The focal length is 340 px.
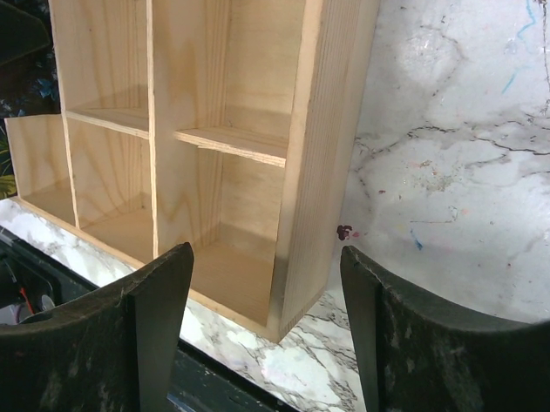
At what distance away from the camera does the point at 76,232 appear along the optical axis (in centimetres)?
21.5

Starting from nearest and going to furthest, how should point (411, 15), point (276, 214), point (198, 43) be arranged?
1. point (411, 15)
2. point (198, 43)
3. point (276, 214)

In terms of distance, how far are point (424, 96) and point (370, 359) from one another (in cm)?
10.7

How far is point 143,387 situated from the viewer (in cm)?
9.6

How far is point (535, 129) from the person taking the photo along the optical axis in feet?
0.412

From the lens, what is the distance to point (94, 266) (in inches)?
13.10

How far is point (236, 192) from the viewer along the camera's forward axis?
202mm

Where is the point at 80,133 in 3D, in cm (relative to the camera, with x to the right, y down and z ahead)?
(-11.2, -4.2, 19.6)

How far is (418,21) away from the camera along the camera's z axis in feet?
0.449

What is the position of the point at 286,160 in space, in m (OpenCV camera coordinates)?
(0.004, -0.016, 0.123)

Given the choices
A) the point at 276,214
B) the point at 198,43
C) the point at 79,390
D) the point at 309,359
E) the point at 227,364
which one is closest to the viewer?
the point at 79,390

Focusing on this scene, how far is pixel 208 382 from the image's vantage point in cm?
28.1

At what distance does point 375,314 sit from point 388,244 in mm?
79

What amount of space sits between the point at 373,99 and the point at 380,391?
0.118 m

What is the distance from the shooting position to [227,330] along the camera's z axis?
0.250m

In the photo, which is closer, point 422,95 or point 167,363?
point 167,363

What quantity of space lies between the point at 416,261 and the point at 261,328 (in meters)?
0.080

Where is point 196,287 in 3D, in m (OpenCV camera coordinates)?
(-0.039, 0.041, 0.171)

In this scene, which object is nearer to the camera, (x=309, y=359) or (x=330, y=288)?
(x=330, y=288)

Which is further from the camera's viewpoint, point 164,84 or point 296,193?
point 164,84

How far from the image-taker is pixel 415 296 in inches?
3.42

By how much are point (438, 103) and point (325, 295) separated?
4.58 inches

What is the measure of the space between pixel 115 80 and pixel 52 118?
3.22 inches
